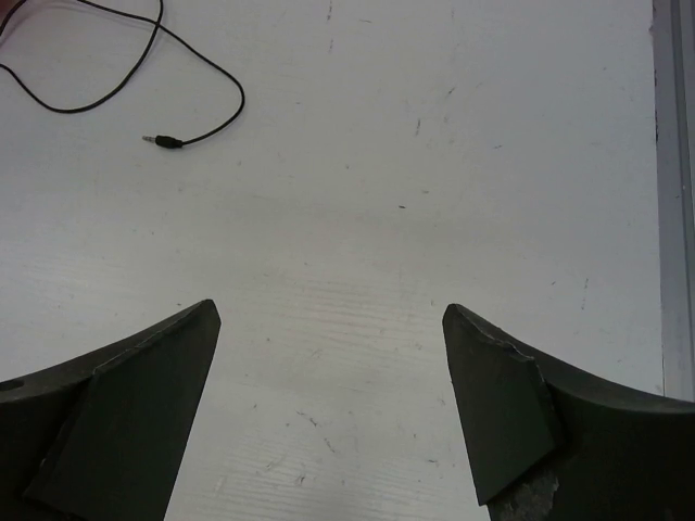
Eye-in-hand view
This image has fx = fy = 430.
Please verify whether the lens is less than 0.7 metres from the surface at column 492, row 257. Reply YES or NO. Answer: YES.
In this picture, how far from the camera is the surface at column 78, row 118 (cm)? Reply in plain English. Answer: From the lens, the surface at column 78, row 118 is about 33.3 centimetres away.
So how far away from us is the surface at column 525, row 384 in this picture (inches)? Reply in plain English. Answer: From the lens, the surface at column 525, row 384 is about 3.5 inches away.
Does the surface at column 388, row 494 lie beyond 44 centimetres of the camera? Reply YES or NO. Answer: NO.
